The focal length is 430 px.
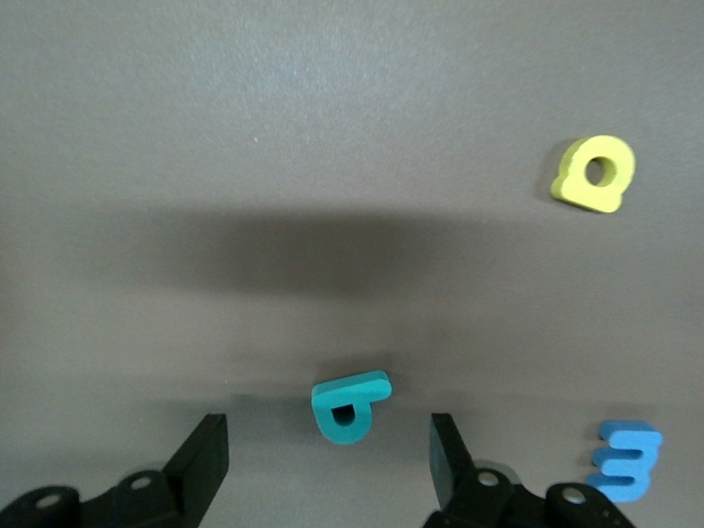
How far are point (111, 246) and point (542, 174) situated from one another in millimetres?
156

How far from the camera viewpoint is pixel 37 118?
0.452 ft

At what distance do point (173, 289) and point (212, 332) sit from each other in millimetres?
21

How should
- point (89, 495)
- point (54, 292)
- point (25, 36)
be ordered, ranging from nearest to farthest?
point (25, 36) → point (54, 292) → point (89, 495)

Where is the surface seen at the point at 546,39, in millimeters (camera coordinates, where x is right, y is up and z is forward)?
(64, 77, 142)

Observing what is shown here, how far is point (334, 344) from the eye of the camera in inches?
6.47

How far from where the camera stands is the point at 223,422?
0.496 ft

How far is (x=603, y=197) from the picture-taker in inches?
5.92

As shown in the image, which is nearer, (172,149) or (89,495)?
(172,149)

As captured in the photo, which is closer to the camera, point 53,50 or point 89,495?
point 53,50

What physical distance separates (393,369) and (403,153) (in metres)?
0.082

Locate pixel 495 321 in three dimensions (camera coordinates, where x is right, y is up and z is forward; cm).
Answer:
(5.5, -2.1, 16.6)

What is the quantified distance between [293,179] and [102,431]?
0.409ft

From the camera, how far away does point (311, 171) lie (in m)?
0.148

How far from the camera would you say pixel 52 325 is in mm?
155

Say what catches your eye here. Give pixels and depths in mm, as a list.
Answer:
- teal letter (351, 407): 171 mm

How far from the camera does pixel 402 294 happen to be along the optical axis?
0.161m

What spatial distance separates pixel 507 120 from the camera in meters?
0.148
